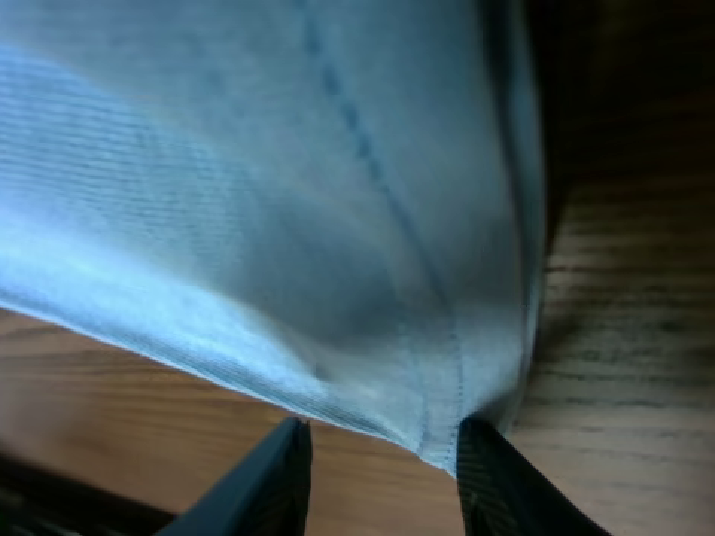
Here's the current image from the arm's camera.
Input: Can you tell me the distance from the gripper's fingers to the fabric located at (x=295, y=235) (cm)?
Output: 4.6 cm.
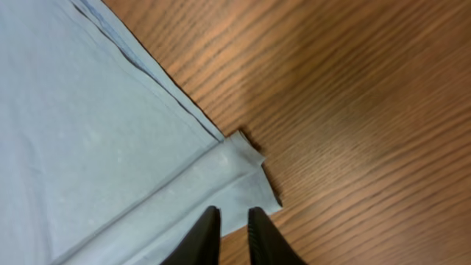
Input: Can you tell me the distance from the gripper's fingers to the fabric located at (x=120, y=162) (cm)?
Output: 16.3 cm.
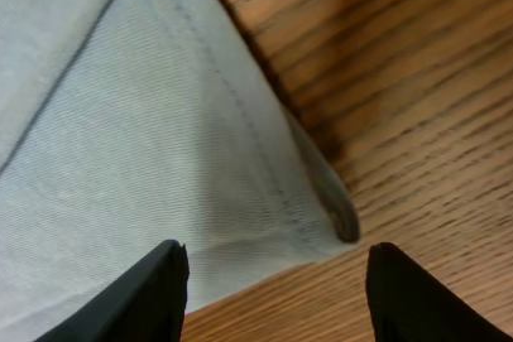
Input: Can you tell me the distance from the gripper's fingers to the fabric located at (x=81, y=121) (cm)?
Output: 7.1 cm.
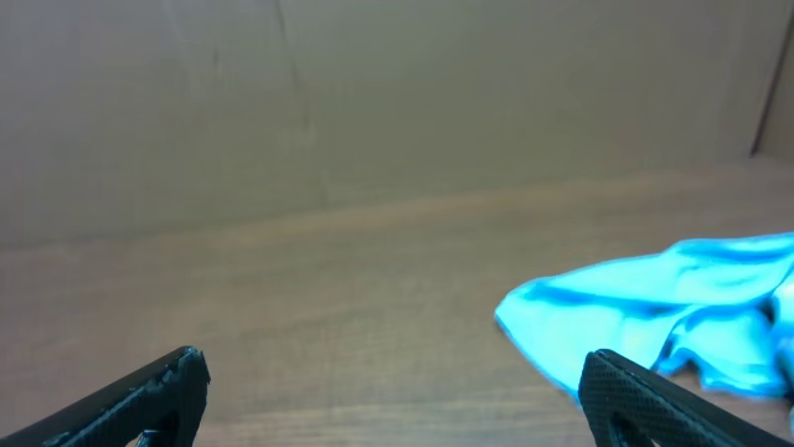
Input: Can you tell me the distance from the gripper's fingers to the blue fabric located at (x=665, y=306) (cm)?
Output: 31.9 cm.
